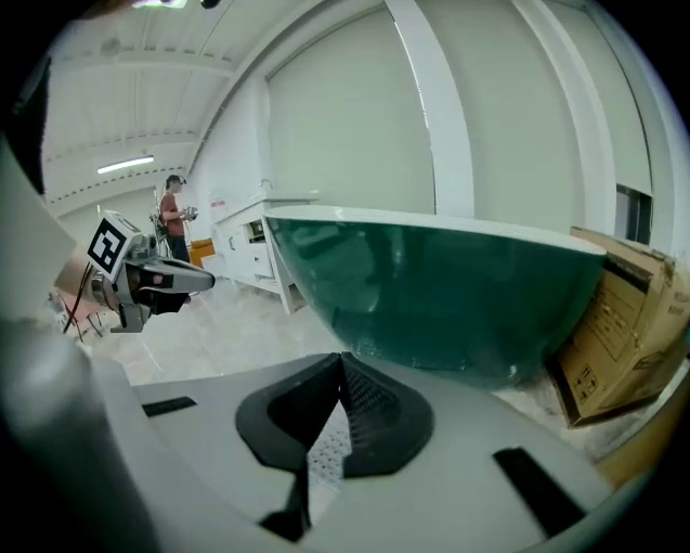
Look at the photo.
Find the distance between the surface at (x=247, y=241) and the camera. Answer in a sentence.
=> It's 42.4 in away.
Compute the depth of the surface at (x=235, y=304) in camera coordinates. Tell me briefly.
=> About 52.2 in from the camera.
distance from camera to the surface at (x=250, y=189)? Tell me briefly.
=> Somewhere near 62.4 in.
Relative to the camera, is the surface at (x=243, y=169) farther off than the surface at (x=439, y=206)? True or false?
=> true
